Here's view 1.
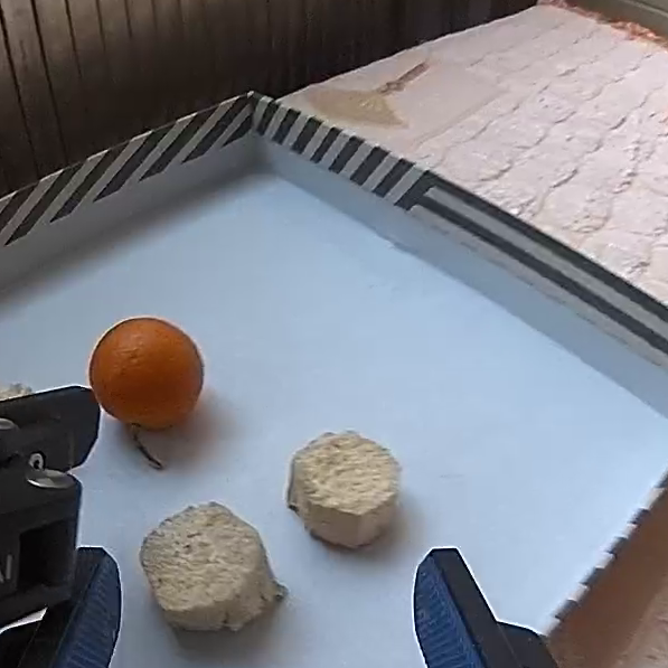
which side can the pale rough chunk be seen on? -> left
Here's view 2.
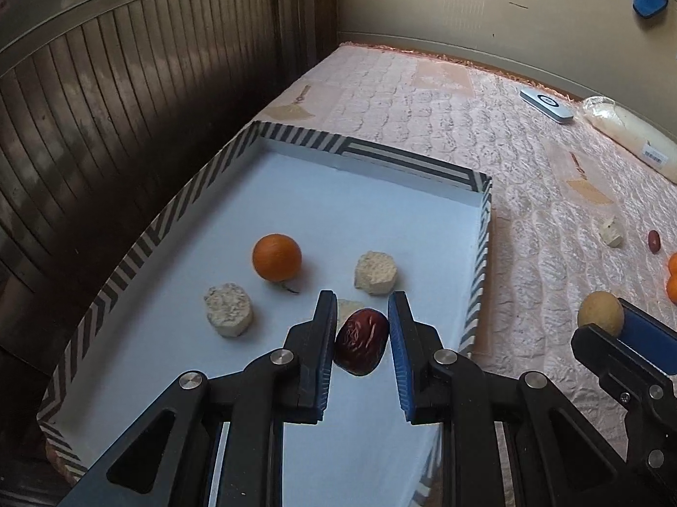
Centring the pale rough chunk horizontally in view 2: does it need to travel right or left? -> right
